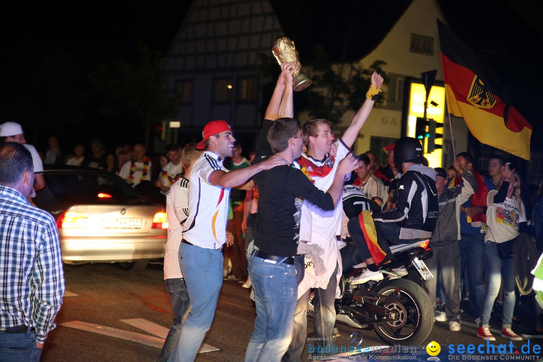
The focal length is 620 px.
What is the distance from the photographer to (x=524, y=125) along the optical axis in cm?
808

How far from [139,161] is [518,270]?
8199 mm

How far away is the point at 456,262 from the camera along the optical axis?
24.6 feet

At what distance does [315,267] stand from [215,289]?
0.84 meters

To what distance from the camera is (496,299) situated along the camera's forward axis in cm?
847

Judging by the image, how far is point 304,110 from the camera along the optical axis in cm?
2822

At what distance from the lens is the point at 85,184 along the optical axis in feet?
32.8

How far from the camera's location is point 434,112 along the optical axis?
14992 millimetres

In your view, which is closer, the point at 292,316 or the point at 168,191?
the point at 292,316

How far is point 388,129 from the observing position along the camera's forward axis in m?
29.9

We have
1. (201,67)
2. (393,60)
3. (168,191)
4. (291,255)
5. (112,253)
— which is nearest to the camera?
(291,255)

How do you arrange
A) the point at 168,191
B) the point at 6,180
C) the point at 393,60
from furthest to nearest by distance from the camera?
the point at 393,60
the point at 168,191
the point at 6,180

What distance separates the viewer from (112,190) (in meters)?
10.1

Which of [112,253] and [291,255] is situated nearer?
[291,255]

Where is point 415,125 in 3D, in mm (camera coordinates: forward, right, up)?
(13531, 3115, 1206)

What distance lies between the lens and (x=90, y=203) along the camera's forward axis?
8898 millimetres

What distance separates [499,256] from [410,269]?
130cm

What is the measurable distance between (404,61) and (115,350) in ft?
86.4

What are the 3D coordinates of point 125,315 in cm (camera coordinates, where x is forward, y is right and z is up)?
(712, -166, -154)

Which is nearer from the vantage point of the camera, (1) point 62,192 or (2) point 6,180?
(2) point 6,180

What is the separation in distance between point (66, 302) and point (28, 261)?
16.0 feet

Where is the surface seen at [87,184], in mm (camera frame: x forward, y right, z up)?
(10023, -2962, -61)

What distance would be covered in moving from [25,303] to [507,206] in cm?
572
